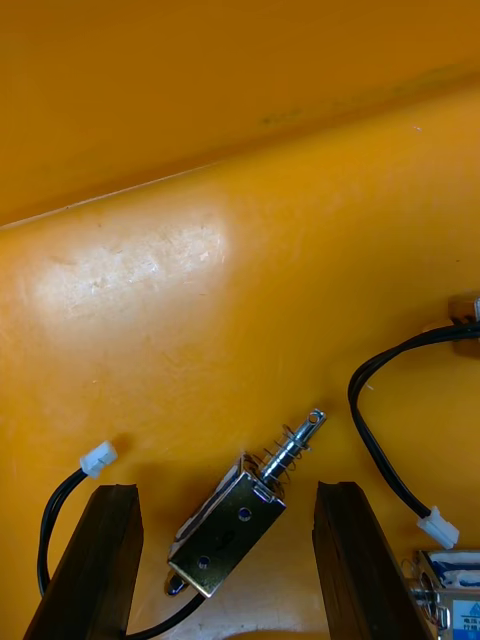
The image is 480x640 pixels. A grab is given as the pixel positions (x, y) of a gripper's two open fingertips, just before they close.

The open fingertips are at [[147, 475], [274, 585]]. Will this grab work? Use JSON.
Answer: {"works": true}

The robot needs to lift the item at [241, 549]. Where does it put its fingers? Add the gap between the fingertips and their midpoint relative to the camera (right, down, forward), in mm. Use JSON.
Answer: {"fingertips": [[180, 464], [281, 555]], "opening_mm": 37, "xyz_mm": [0, 54, 105]}

